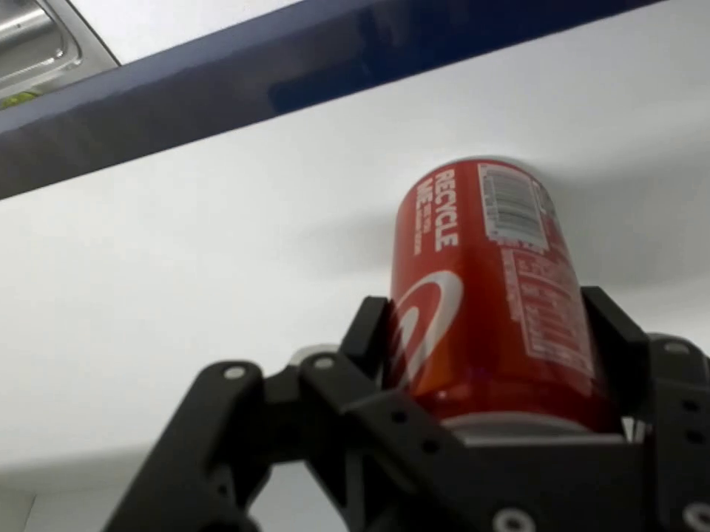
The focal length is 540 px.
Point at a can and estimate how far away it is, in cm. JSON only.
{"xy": [494, 360], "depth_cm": 12.0}
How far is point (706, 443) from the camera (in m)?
0.083
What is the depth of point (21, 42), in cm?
92.5
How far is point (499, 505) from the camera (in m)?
0.072
